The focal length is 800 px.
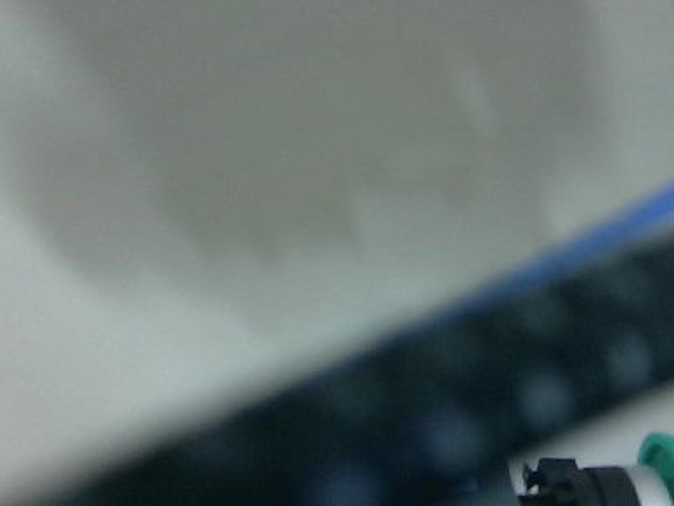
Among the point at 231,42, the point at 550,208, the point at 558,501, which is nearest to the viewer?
the point at 558,501

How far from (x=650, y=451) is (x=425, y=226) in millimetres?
94

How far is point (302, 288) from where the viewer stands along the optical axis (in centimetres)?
21.4

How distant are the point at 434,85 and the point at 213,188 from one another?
0.197 ft

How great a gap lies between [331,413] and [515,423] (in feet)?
0.135

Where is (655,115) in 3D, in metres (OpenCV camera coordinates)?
(0.085, -0.037, 0.206)

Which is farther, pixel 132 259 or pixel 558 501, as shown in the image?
pixel 132 259

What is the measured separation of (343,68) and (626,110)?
0.249ft

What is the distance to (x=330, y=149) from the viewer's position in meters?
0.201

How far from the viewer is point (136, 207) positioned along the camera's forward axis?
0.661 ft

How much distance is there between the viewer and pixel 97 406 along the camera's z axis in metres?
0.220

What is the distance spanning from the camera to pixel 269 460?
153mm

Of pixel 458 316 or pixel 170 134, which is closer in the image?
pixel 170 134

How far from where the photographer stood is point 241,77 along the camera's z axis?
0.193 metres

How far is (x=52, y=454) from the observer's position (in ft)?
0.735

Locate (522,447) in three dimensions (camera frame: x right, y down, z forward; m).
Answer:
(0.040, 0.042, 0.174)

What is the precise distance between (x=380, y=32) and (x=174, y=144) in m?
0.056

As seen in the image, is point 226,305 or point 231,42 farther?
point 226,305

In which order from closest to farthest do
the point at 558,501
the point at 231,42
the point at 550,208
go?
the point at 558,501 < the point at 231,42 < the point at 550,208

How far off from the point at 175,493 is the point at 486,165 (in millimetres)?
110

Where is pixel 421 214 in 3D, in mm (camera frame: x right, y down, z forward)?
(22, -10, 210)

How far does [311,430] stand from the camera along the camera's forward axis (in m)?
0.160

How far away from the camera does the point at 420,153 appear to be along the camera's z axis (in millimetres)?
204
